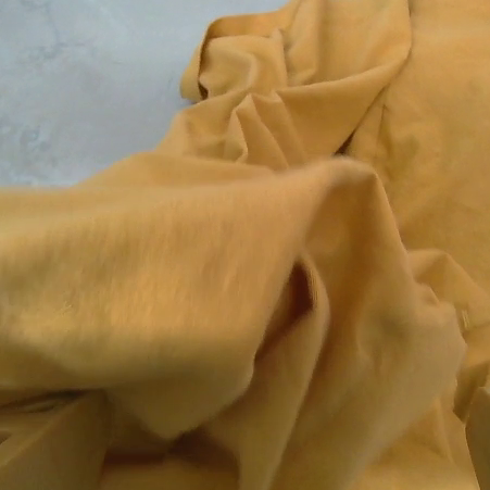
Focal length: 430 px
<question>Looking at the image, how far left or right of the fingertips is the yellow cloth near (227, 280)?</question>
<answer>For the yellow cloth near (227, 280): 1.0 cm left.</answer>
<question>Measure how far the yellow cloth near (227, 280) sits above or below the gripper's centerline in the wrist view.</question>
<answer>It's 3.7 cm up.</answer>
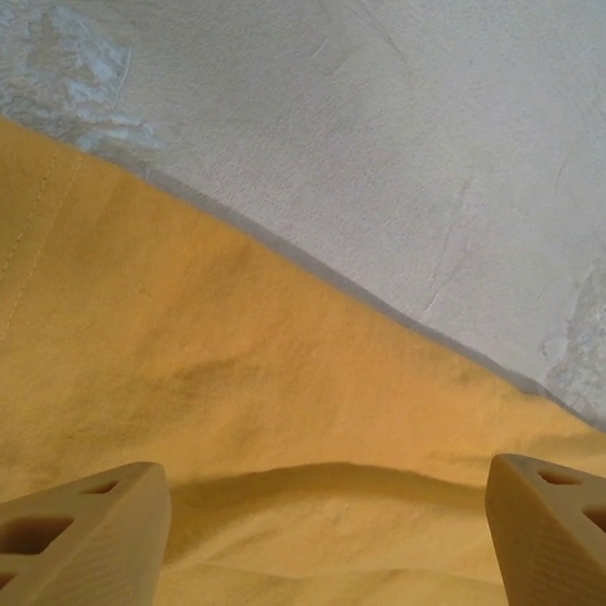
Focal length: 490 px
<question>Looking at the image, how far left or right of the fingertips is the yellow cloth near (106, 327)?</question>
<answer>For the yellow cloth near (106, 327): 6.3 cm left.</answer>
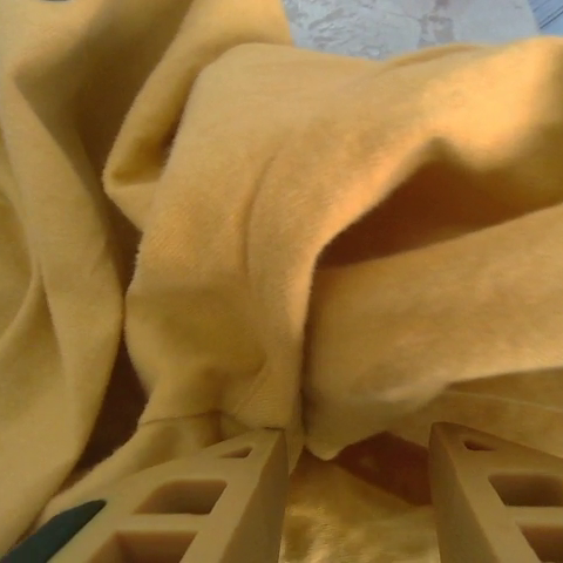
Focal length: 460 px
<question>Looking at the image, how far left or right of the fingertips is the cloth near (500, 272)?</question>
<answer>For the cloth near (500, 272): 2.1 cm right.</answer>
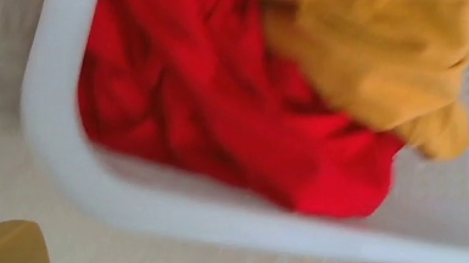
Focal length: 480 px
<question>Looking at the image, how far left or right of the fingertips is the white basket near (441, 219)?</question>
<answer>For the white basket near (441, 219): 13.0 cm right.</answer>
